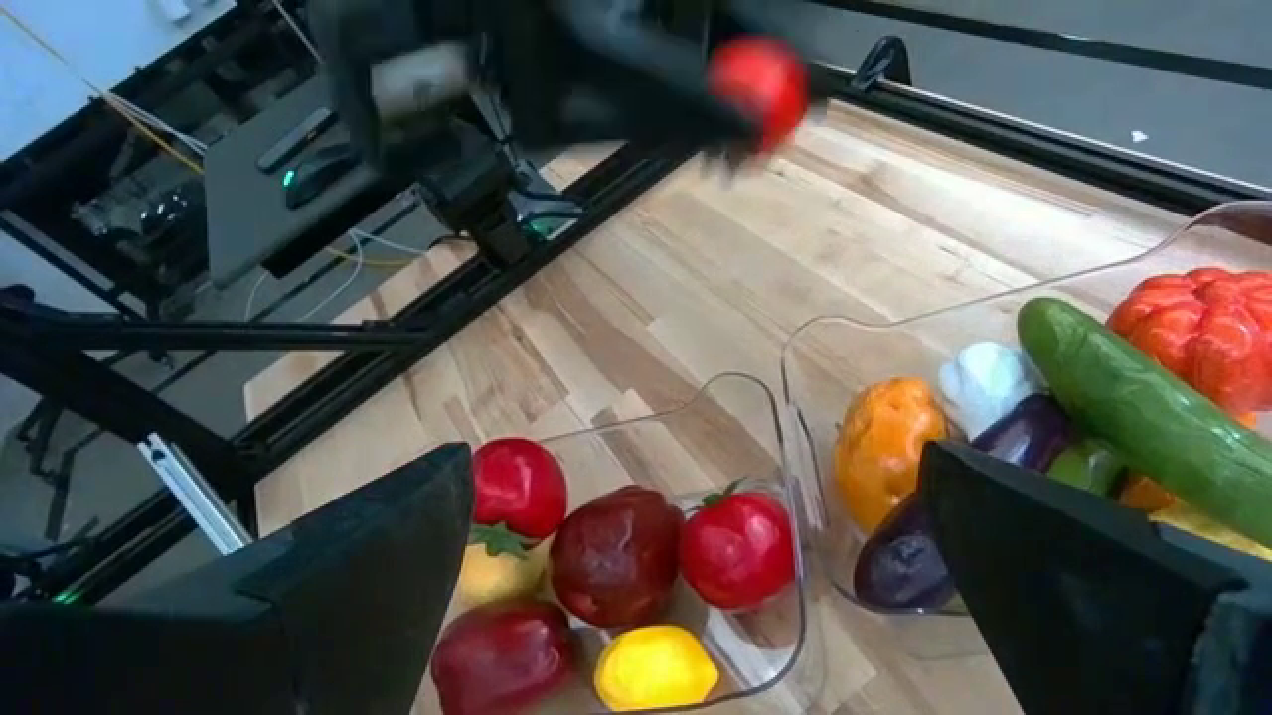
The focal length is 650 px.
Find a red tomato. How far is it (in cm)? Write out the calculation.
Position in the image: (736, 543)
Edges: (737, 493), (737, 608)
Apparent size = 608 - 493 = 115 px
Real size ~ 6.1 cm
Distance = focal length * real size / apparent size = 650 * 6.1 / 115 = 34.5 cm
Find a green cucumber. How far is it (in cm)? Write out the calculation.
Position in the image: (1133, 406)
Edges: (1123, 459), (1179, 379)
Apparent size = sqrt((1179 - 1123)**2 + (459 - 379)**2) = 98 px
Real size ~ 4.1 cm
Distance = focal length * real size / apparent size = 650 * 4.1 / 98 = 27.2 cm
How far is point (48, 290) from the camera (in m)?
2.64
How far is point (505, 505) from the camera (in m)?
0.38
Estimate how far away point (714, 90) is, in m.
0.17
